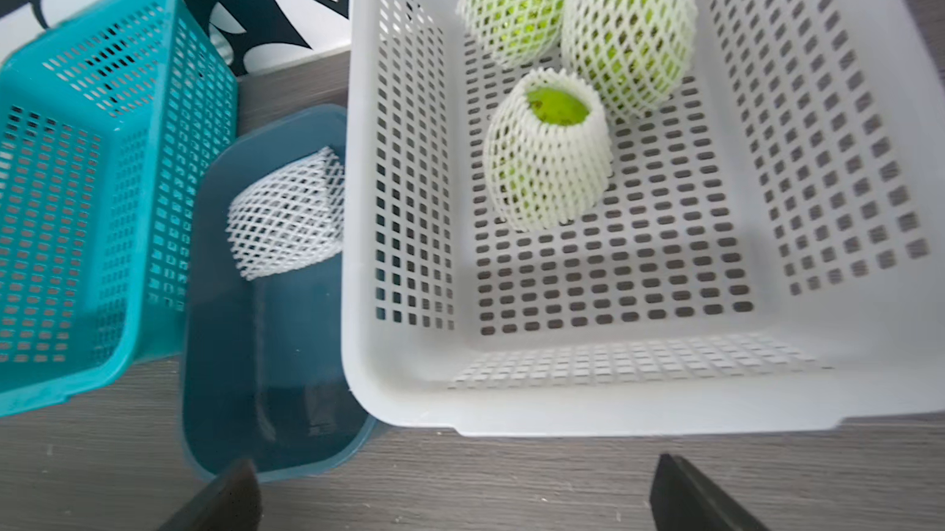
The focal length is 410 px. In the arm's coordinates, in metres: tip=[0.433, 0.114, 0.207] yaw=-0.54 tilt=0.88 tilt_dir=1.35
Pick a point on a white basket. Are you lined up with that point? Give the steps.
White basket: pixel (782, 280)
Going straight down, the gripper lands at: (541, 445)
Error right in the image ≈ 0.125 m
Error up in the image ≈ 0.077 m
Image right, in the arm's axes = (cos(yaw), sin(yaw)) = (cos(-0.54), sin(-0.54)) = (0.858, -0.514)
Image up, in the arm's axes = (-sin(yaw), cos(yaw)) = (0.514, 0.858)
Move = error right × image right + error up × image up = 0.125 × (0.858, -0.514) + 0.077 × (0.514, 0.858) = (0.147, 0.002) m
Target = tip + move = (0.433, 0.114) + (0.147, 0.002) = (0.580, 0.116) m
Distance to move = √(0.147² + 0.002²) = 0.147 m
Lined up (within 0.02 m)? 0.147 ≥ 0.02, so no
